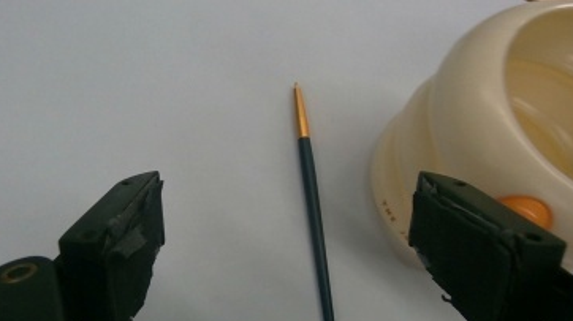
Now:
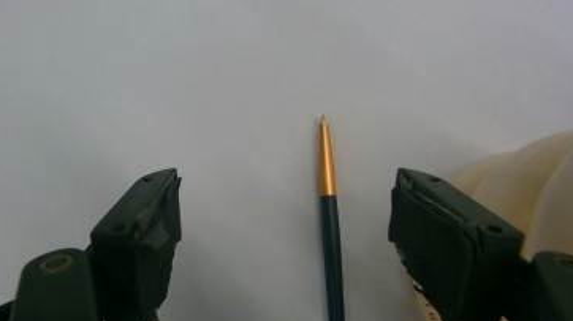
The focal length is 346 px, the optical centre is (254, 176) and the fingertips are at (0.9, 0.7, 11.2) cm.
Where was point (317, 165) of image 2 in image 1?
[293, 117]
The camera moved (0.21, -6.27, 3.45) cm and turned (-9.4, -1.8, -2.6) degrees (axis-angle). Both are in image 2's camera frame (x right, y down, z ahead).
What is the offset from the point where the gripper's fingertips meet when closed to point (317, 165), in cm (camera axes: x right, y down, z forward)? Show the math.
In image 1: (293, 117)
Lens distortion: small
Without the rotation = (293, 117) rotated by (9.4, 1.8, 2.6) degrees = (310, 58)
Shift in y = 58 - 165 = -107 px
Pixels from centre = 58 - 176 = -118 px
Depth = (focal length · move down - pixels from centre · move ahead) / shift = (346 · (-6.27) - (-118) · 3.45) / (-107) = (-2169.42 - (-407.1)) / (-107) = -1762.32 / (-107) = 16.5 cm
Right of the camera = (x - centre x) · depth / focal length = (317 - 254) · 16.5 / 346 = 3.0 cm
Down from the camera = (y - centre y) · depth / focal length = (165 - 176) · 16.5 / 346 = -0.5 cm
Offset = (right, down, depth) - fingertips = (3.0, -0.5, 16.5) - (0.9, 0.7, 11.2) = (2.1, -1.2, 5.3) cm
If I closed now, would that point be between the fingertips? no
